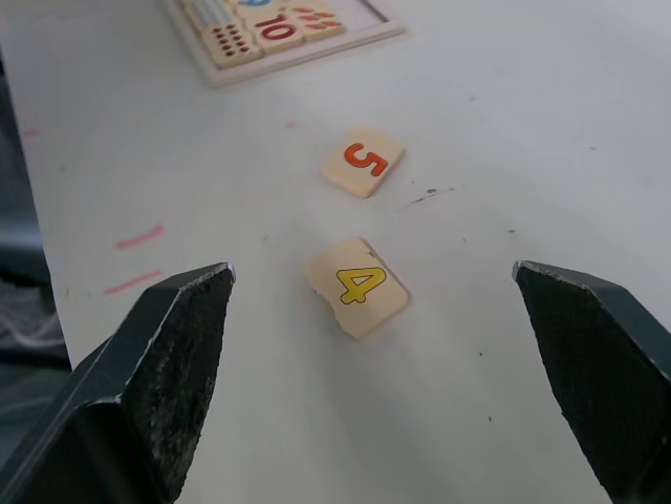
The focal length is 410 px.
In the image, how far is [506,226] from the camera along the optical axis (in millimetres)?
180

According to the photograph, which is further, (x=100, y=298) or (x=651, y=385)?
(x=100, y=298)

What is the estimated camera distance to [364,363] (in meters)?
0.146

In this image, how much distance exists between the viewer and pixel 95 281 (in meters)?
0.166

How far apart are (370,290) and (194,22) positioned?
215 mm

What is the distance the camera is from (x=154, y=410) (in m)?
0.062

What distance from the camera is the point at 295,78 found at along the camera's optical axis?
237 mm

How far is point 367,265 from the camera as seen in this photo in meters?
0.168

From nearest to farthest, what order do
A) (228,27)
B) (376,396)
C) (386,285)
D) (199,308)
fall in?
(199,308) < (376,396) < (386,285) < (228,27)

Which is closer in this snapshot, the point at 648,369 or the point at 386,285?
the point at 648,369

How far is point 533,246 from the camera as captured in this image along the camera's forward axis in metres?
0.173

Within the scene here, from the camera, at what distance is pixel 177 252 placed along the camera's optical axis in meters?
0.173

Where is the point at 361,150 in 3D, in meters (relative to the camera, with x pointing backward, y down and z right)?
(-0.202, -0.046, 0.015)

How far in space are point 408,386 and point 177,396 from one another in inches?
3.65

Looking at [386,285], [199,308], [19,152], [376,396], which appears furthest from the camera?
[19,152]

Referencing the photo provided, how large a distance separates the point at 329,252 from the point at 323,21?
17.1cm

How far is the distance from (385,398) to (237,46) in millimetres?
214

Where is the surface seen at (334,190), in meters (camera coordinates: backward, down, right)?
(-0.192, -0.025, 0.002)

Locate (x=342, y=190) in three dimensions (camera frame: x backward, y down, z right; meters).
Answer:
(-0.192, -0.025, 0.005)

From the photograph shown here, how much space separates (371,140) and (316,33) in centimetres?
9.6

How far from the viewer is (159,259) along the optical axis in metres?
0.171

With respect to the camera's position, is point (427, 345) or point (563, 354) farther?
point (427, 345)

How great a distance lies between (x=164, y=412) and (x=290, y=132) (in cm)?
17.1
